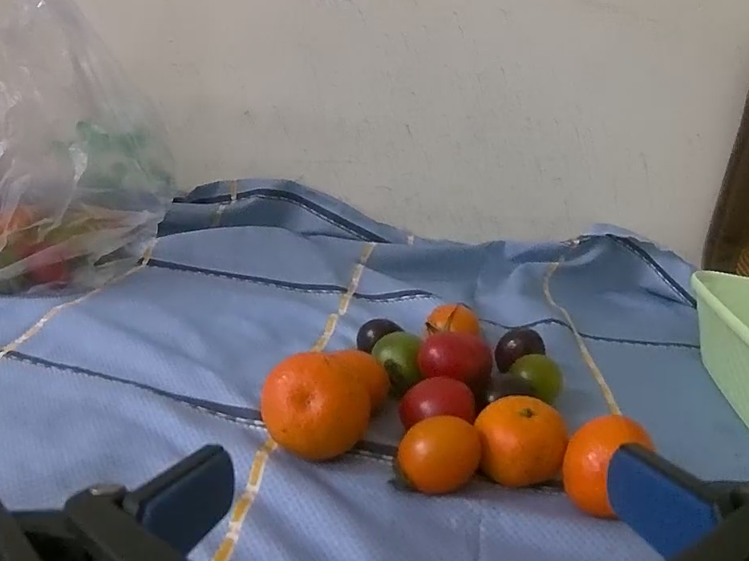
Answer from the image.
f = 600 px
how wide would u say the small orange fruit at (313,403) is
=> I'd put it at 41 mm.
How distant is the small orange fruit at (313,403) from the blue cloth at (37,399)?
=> It's about 128 mm.
